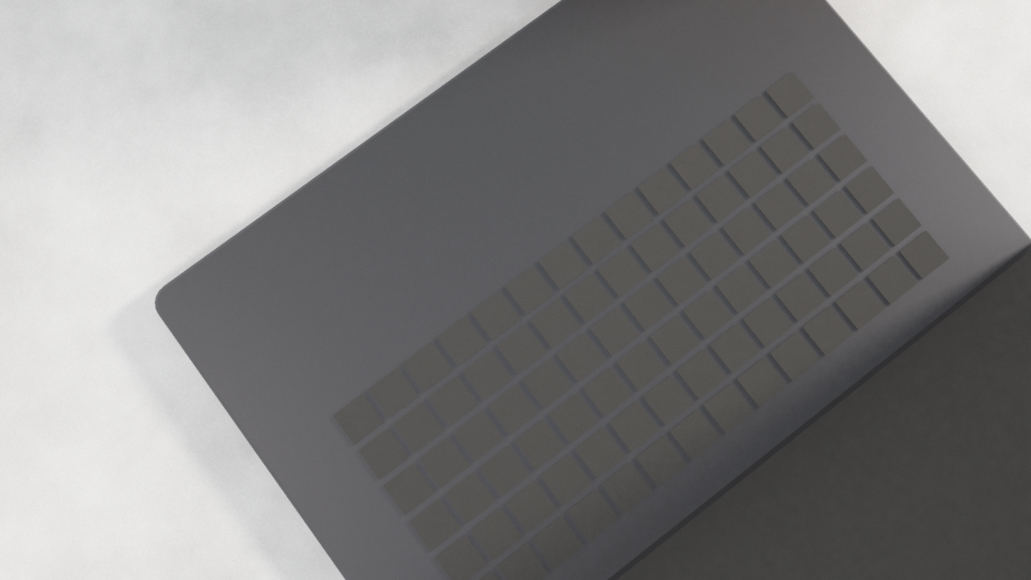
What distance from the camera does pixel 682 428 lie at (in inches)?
15.48

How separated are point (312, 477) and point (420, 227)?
0.396ft

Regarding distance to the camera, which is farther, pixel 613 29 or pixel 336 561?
pixel 613 29

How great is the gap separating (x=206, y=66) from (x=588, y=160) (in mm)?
190

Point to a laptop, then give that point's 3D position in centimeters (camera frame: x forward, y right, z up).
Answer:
[639,318], at (40.0, 5.6, -1.3)

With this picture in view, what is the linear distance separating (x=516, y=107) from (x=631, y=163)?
59mm

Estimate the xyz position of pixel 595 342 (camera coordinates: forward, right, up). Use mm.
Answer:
(400, 36, -24)

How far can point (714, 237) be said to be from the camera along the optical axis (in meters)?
0.406

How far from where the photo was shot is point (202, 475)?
15.88 inches

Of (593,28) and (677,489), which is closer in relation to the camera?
(677,489)

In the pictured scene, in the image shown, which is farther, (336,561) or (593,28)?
(593,28)

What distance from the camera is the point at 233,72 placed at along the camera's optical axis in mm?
431

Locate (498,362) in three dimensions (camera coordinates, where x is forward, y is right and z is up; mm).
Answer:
(398, -8, -32)

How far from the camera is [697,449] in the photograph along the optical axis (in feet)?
1.286

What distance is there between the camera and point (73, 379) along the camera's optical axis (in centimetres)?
41.0

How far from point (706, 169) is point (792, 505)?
0.158m

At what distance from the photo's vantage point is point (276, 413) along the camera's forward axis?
395 millimetres

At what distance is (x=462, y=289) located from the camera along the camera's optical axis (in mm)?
403
